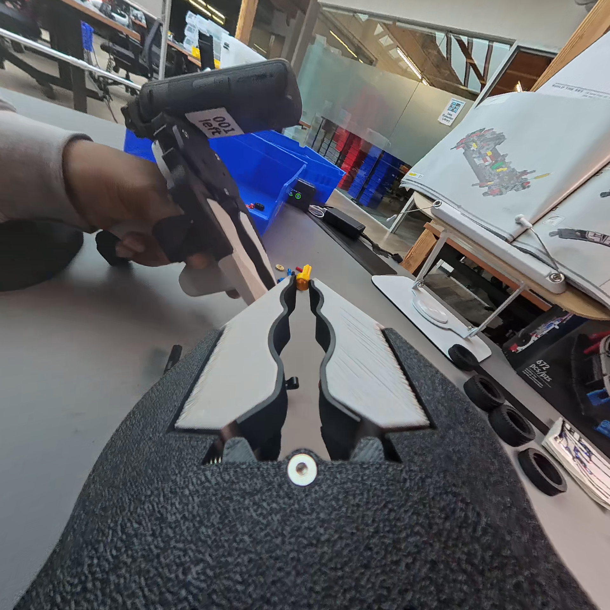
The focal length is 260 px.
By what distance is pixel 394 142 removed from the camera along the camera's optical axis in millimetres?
4032

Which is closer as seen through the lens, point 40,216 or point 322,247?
point 40,216

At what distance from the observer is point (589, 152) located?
322 millimetres

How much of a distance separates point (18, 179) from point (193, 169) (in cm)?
11.7

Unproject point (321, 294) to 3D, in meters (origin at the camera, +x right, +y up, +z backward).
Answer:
(0.008, 0.005, -0.117)

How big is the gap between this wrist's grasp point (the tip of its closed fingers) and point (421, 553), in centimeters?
12.5

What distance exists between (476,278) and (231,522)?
6.220ft

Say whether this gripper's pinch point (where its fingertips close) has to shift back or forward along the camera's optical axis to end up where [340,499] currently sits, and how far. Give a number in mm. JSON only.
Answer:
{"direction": "back", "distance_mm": 105}

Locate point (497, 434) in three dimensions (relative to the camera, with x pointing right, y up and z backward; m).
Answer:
(0.230, -0.155, -0.307)

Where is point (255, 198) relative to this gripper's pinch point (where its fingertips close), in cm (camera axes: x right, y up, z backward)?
(-10.7, 21.7, -40.3)

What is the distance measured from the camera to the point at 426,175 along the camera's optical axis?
461 millimetres

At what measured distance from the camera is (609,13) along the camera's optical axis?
157.9cm

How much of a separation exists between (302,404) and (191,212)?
0.172m

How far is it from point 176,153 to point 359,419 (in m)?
0.185

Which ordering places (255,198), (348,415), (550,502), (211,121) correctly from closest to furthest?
(348,415), (211,121), (550,502), (255,198)

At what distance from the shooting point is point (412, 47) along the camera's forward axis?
3733 millimetres

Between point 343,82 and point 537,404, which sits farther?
point 343,82

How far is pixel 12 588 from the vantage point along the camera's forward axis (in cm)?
10.1

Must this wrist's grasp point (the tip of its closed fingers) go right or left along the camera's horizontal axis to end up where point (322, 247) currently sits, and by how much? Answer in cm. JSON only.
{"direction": "right", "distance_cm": 3.6}

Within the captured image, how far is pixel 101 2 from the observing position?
6.711 ft

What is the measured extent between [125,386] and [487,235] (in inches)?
17.62

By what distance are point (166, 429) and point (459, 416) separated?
7.4cm

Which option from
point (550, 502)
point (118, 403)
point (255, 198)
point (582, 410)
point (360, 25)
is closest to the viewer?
point (118, 403)

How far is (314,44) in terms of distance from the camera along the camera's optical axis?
16.282ft

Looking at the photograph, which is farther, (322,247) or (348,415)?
(322,247)

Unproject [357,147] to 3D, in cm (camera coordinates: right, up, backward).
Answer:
(97.2, 291.6, -473.1)

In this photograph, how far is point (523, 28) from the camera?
9.139ft
